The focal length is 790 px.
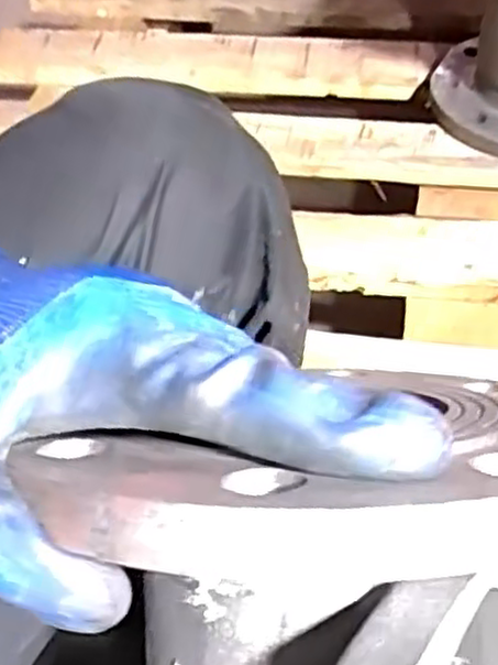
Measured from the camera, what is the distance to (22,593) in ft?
0.606

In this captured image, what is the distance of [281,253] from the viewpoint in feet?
1.104

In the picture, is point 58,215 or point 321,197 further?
point 321,197

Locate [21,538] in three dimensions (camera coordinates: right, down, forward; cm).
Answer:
(-5.2, 4.7, 18.3)

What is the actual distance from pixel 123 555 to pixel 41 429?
48mm

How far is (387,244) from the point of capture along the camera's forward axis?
0.679m

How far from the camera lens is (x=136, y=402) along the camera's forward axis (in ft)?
0.636

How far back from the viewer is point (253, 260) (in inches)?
13.37

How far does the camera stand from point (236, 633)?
0.213 meters

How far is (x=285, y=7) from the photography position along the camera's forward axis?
93.9cm

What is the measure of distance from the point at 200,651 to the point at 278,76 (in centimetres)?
74.0

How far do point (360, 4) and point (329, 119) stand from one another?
23.6cm

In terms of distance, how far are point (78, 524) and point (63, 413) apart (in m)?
0.032

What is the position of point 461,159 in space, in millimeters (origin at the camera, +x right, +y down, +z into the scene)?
(197, -160, 729)

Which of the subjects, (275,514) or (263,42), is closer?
(275,514)

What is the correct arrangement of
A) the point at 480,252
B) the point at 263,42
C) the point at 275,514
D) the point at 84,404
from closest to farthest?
1. the point at 275,514
2. the point at 84,404
3. the point at 480,252
4. the point at 263,42

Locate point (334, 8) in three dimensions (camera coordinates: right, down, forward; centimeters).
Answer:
(10.1, -37.3, 93.2)

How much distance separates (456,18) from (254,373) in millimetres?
820

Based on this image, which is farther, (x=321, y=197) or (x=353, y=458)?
(x=321, y=197)

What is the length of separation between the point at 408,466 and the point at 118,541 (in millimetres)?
66

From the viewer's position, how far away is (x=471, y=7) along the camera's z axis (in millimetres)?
878

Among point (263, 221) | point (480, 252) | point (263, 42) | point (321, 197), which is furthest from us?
point (263, 42)

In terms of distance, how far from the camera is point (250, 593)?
21.0cm
